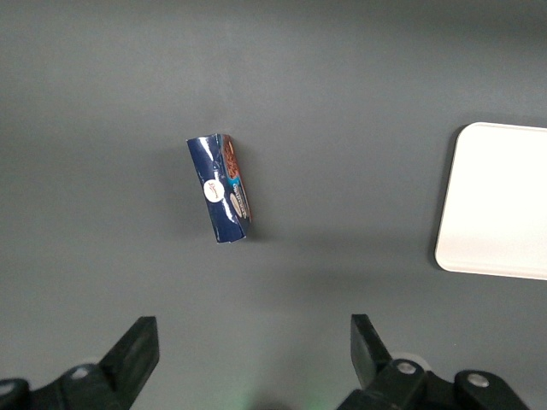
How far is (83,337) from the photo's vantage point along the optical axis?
605 mm

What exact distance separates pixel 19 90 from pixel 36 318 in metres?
0.392

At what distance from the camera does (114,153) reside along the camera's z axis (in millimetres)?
521

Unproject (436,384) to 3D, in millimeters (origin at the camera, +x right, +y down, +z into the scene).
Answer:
(50, 54, 102)

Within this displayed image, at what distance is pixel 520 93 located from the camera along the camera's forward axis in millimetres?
484

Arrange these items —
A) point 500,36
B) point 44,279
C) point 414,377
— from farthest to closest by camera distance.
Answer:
1. point 44,279
2. point 500,36
3. point 414,377

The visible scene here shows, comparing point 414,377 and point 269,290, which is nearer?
point 414,377

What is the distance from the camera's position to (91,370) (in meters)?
0.107

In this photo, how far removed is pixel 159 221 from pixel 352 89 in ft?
1.217

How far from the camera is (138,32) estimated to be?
47.4 centimetres

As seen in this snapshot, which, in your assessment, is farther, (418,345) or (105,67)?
(418,345)

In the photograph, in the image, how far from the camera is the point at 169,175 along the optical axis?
53.0 centimetres

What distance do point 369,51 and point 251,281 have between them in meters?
0.407

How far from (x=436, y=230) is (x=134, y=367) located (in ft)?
1.733

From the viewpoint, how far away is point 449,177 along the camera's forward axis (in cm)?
52.2

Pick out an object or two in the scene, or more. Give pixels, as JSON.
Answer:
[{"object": "box", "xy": [220, 189]}, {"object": "tray", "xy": [500, 201]}]

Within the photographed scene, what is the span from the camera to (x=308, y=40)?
471 millimetres

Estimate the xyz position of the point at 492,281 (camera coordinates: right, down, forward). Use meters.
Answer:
(0.373, 0.124, 0.567)
